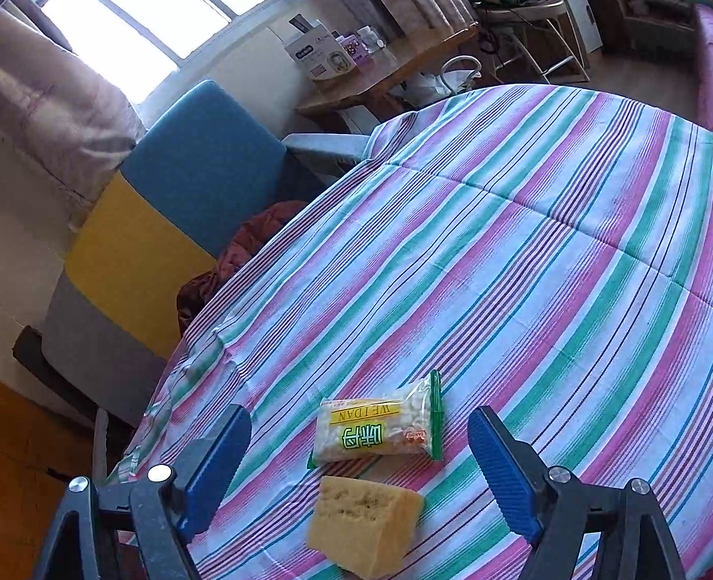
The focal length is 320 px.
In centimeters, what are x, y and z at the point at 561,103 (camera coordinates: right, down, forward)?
(26.2, -25.1, 29.3)

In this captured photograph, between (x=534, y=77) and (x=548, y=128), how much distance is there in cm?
137.3

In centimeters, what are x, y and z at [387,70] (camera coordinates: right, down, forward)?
(7.9, -57.6, 67.7)

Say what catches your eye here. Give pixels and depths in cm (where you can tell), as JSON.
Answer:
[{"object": "yellow sponge block", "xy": [364, 530], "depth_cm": 14.1}, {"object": "striped tablecloth", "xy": [566, 249], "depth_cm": 20.2}, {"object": "red cloth", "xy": [237, 265]}, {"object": "wooden side table", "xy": [386, 75], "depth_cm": 65.4}, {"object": "clear snack packet", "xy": [380, 430]}]

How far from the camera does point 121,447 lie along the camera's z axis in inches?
32.56

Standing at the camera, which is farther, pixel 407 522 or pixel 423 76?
pixel 423 76

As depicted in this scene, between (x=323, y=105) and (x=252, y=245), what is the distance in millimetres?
496

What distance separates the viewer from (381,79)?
2.128 ft

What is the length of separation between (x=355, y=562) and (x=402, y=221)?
0.306 meters

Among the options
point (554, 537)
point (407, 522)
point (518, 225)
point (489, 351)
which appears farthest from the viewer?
point (518, 225)

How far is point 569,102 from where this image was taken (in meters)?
0.287

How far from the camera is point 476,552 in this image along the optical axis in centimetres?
12.4

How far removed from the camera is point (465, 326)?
22.1 centimetres

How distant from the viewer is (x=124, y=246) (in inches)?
28.91

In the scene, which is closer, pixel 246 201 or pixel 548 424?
pixel 548 424

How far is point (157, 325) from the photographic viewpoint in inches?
32.83

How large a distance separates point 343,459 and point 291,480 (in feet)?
0.217

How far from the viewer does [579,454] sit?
12.6cm
